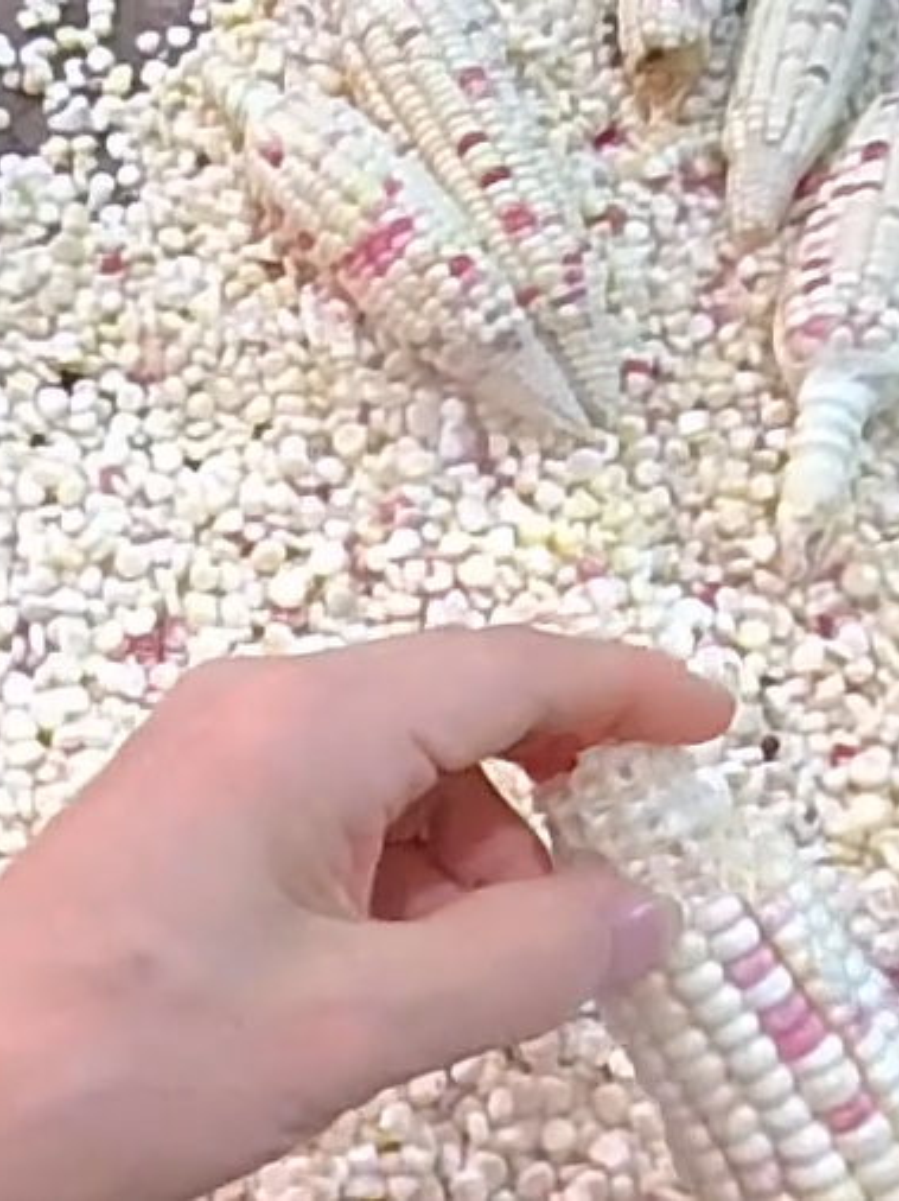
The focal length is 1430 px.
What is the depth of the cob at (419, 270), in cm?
46.7
